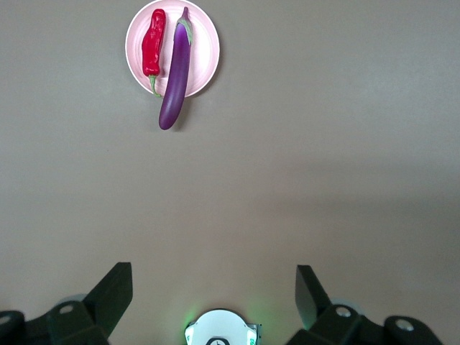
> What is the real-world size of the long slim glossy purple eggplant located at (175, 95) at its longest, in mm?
around 235 millimetres
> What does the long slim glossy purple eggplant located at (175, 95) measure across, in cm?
around 3.7 centimetres
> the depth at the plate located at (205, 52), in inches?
around 23.3 inches
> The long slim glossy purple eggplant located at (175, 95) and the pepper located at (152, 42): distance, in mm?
around 121 millimetres
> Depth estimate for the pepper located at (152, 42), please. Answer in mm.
around 566 millimetres
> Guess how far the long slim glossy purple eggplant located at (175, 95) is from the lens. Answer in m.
around 0.557 metres
